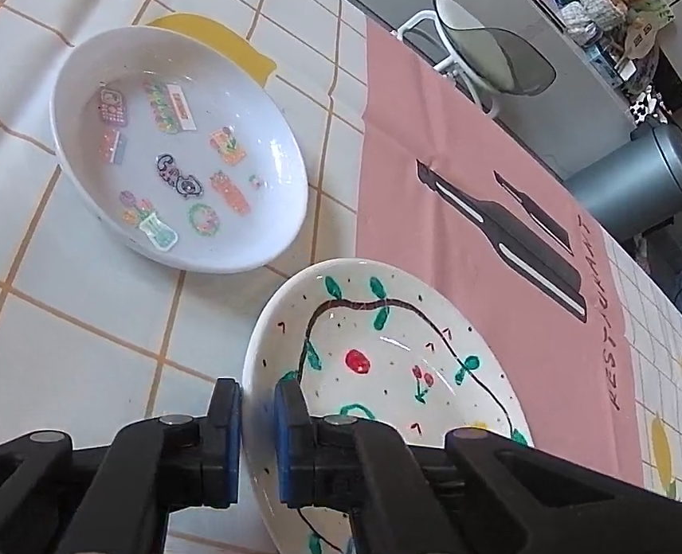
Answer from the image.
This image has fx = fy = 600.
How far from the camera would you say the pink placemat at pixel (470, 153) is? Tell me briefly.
Looks like 13.8 in.

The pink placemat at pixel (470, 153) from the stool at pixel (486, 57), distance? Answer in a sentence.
My estimate is 32.7 in.

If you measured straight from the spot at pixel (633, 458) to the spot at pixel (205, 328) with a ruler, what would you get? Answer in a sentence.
It's about 13.1 in.

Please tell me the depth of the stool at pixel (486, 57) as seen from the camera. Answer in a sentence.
It's about 42.3 in away.

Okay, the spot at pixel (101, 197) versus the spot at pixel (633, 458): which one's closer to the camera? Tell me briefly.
The spot at pixel (101, 197).

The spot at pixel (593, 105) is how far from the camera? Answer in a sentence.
That's 57.4 in.

